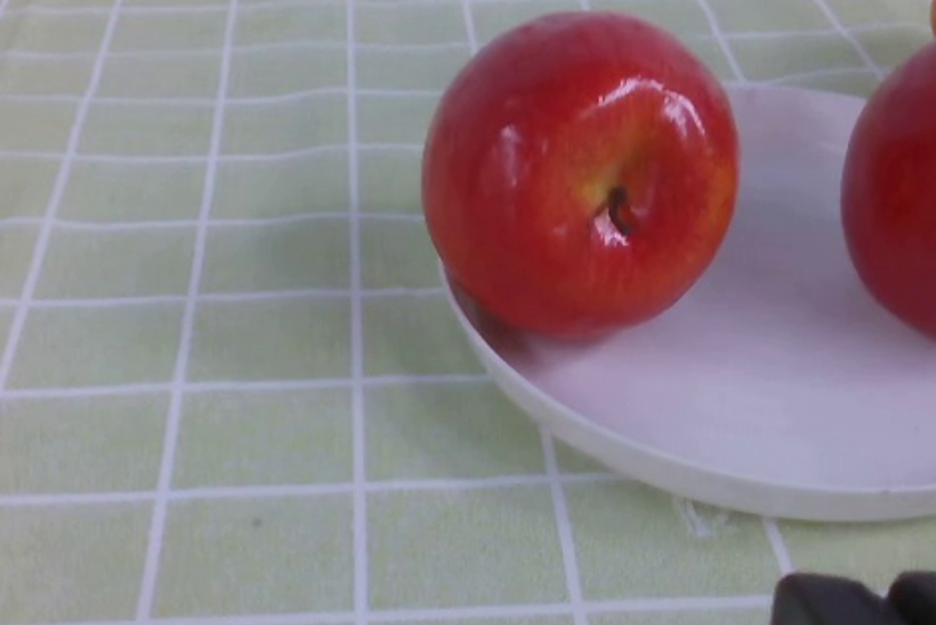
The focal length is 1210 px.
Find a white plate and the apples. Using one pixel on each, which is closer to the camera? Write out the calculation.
White plate: at (771, 396), depth ~ 31.4 cm
Apples: at (581, 172), depth ~ 28.2 cm
Depths: 28.2 < 31.4
Closer to the camera: apples
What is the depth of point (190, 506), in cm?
29.1
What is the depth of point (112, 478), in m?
0.298
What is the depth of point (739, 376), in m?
0.320
